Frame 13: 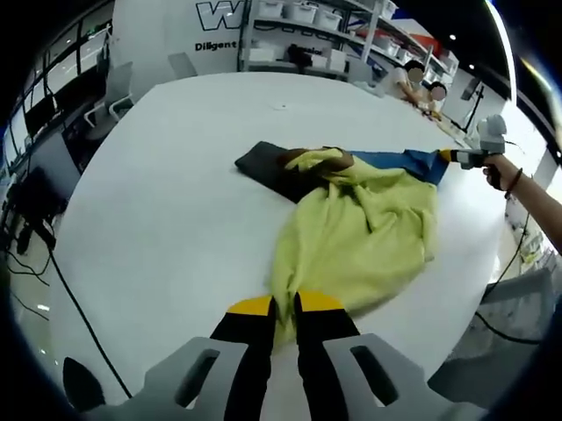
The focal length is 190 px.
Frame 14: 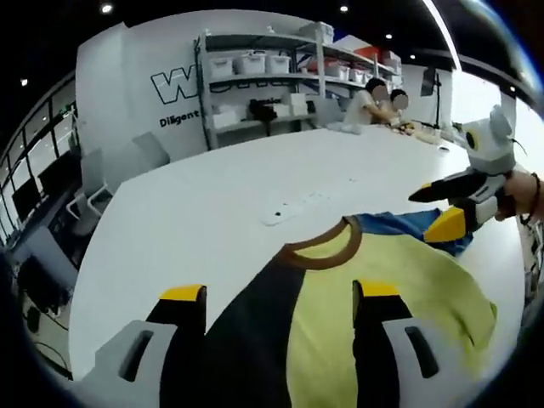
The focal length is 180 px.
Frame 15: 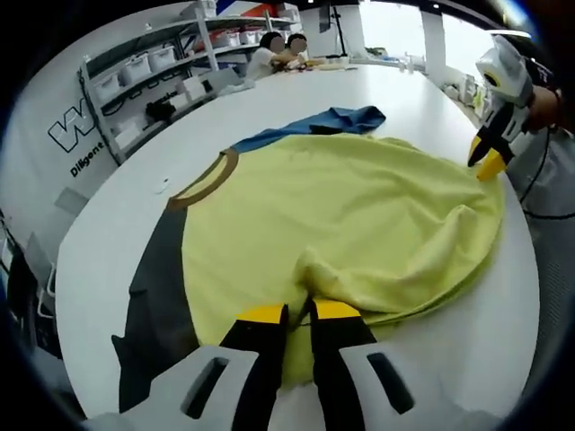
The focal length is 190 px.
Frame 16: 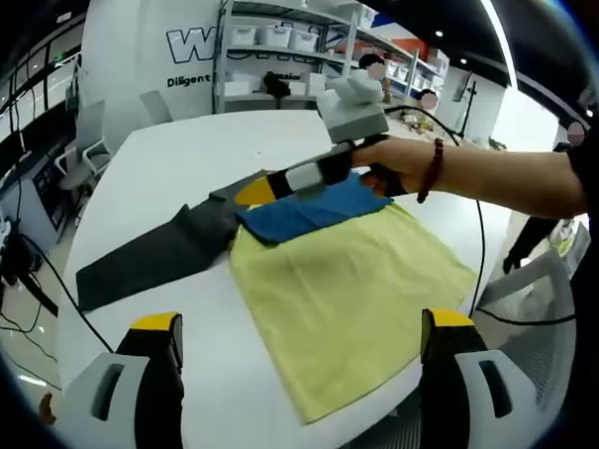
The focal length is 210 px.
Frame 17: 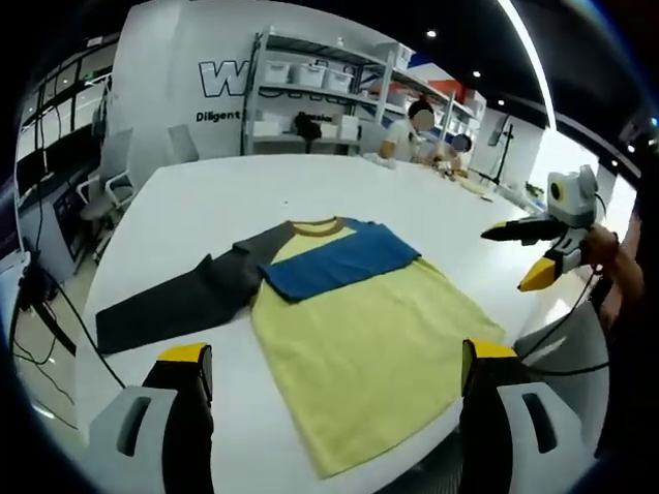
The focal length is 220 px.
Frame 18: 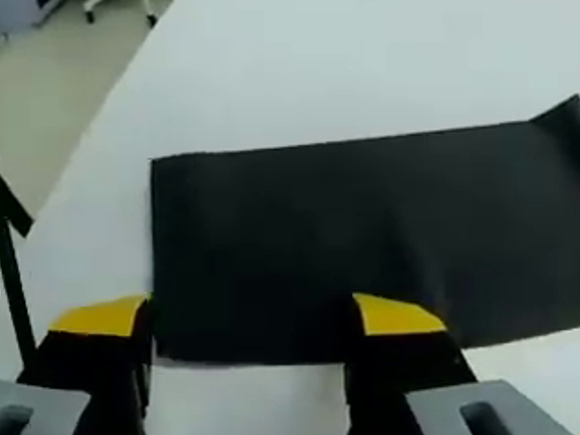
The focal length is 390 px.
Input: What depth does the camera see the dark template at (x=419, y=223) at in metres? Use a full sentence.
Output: Relative to the camera, the dark template at (x=419, y=223) sits at a depth of 0.165 meters.
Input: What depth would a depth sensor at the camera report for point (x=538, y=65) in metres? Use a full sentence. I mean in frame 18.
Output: The distance between the lens and point (x=538, y=65) is 0.245 meters.
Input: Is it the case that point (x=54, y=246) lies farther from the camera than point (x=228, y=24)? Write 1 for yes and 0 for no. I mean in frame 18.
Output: 0
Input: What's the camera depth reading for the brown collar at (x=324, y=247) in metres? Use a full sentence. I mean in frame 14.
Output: The brown collar at (x=324, y=247) lies at roughly 0.252 meters from the camera.
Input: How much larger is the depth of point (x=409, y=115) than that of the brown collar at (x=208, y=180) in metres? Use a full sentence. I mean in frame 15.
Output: From the viewpoint, point (x=409, y=115) is farther than the brown collar at (x=208, y=180) by approximately 0.061 meters.
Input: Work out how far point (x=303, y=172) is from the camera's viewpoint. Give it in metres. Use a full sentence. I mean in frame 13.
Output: By my estimate, point (x=303, y=172) is 0.219 meters from the camera.
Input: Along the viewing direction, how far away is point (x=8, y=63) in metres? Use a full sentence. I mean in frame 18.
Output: Point (x=8, y=63) appears at a camera distance of 1.358 meters.
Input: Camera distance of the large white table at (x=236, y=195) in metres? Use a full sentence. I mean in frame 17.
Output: The scene depth at the large white table at (x=236, y=195) is 0.570 meters.
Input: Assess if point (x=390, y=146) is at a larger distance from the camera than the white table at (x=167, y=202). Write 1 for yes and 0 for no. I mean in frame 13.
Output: 1
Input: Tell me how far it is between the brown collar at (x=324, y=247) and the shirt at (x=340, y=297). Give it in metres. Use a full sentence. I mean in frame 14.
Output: The distance of the brown collar at (x=324, y=247) from the shirt at (x=340, y=297) is about 0.084 meters.
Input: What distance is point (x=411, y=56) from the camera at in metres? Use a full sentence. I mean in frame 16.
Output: Seen from the camera, point (x=411, y=56) lies at a depth of 2.322 meters.
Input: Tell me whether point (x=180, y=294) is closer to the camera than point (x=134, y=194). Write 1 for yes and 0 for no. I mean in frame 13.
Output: 1
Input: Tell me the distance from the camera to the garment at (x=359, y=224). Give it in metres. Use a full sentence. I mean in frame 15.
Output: Looking through the camera, the garment at (x=359, y=224) is about 0.159 meters away.
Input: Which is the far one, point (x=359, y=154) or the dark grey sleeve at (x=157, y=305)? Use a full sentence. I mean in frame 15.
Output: Between point (x=359, y=154) and the dark grey sleeve at (x=157, y=305), the object deeper in the scene is point (x=359, y=154).
